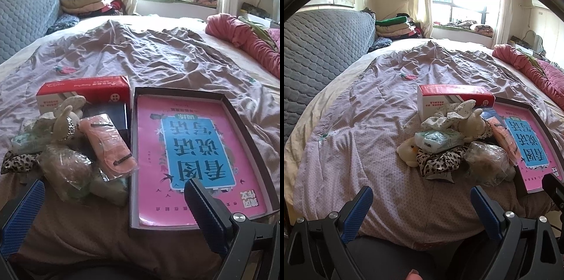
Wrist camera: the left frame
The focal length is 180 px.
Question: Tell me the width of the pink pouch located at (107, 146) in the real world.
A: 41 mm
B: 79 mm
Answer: A

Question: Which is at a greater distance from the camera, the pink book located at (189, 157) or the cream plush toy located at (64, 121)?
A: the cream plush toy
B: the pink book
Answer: B

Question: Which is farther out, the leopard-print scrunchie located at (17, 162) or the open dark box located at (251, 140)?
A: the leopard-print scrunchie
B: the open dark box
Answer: B

